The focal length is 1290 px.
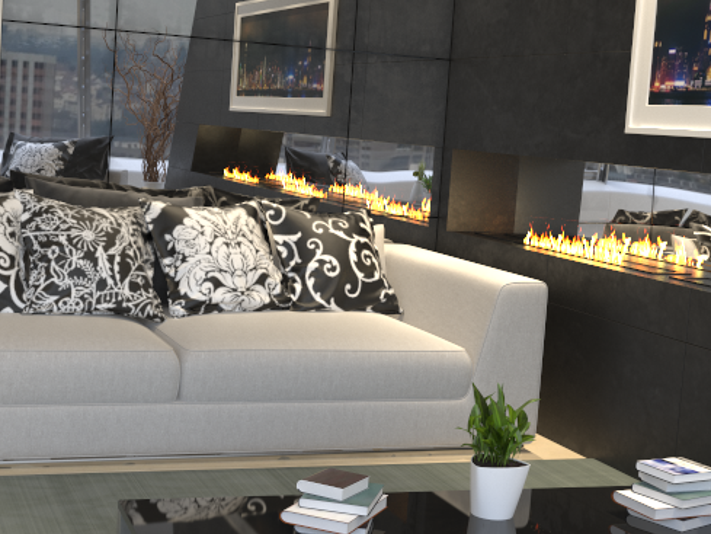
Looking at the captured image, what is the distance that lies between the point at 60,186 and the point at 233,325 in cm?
103

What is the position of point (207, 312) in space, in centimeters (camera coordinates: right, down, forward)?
(-59, 18, 513)

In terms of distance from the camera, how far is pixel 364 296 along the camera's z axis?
5.52m

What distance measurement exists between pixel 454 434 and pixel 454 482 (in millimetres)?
417

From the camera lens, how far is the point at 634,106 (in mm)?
4849

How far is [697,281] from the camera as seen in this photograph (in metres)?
4.72

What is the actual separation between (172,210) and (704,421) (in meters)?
2.23

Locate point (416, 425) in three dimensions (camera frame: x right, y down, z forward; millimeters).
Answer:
(231, 602, 4927)

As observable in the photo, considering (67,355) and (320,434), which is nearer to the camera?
(67,355)

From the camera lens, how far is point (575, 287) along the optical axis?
523 cm

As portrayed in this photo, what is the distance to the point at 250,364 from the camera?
465 centimetres

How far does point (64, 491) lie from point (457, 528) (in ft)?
4.53

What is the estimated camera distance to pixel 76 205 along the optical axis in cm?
509

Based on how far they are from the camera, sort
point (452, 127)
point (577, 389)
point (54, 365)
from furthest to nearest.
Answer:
1. point (452, 127)
2. point (577, 389)
3. point (54, 365)

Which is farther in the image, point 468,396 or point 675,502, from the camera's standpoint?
point 468,396

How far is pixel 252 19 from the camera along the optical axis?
592 cm

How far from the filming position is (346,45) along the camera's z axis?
6.11 meters

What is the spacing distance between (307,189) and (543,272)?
128 cm

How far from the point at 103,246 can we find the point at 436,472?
1.53 metres

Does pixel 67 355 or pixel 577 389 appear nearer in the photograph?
pixel 67 355

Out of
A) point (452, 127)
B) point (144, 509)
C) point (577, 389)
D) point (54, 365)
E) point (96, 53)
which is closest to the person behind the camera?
point (144, 509)

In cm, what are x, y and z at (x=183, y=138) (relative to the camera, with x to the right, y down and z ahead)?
(-79, -59, 587)

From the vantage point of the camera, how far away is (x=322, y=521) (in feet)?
10.7
